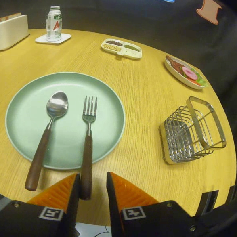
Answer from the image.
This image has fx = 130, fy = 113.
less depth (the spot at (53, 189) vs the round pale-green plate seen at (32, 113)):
spot at (53, 189)
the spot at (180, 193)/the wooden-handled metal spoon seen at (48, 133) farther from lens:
spot at (180, 193)
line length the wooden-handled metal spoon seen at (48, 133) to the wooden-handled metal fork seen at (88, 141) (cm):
6
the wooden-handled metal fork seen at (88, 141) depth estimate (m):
0.19
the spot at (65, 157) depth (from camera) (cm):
18
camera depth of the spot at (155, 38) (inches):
22
